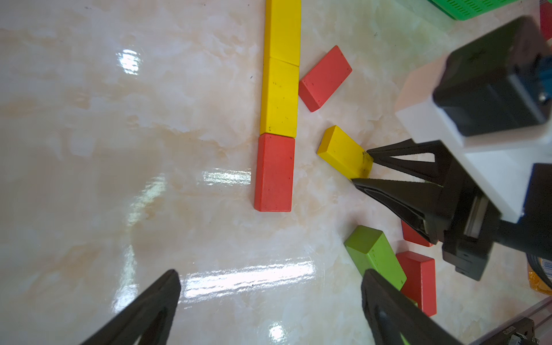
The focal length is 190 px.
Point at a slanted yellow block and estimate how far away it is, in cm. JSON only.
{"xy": [340, 151], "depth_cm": 18.6}
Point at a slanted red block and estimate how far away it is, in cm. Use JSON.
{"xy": [418, 289], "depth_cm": 20.9}
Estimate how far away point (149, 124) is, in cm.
13.5
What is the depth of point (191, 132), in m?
0.146
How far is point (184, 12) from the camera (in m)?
0.148
